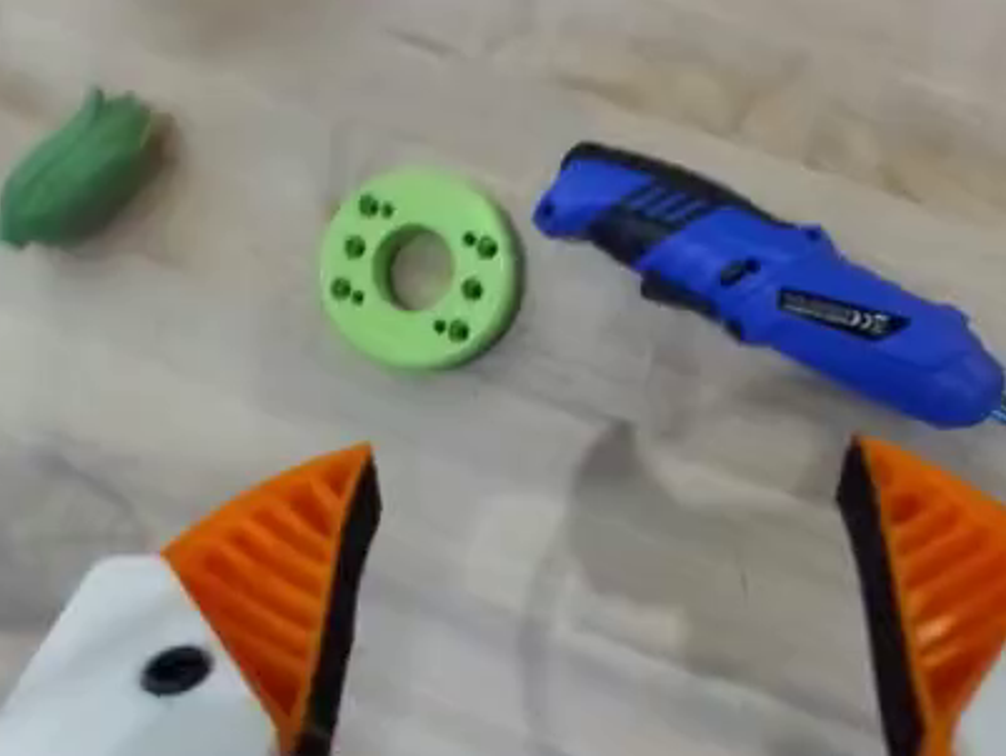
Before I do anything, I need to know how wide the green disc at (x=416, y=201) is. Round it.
Best guess: 9 cm.
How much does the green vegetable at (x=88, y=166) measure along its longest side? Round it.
Around 9 cm long.
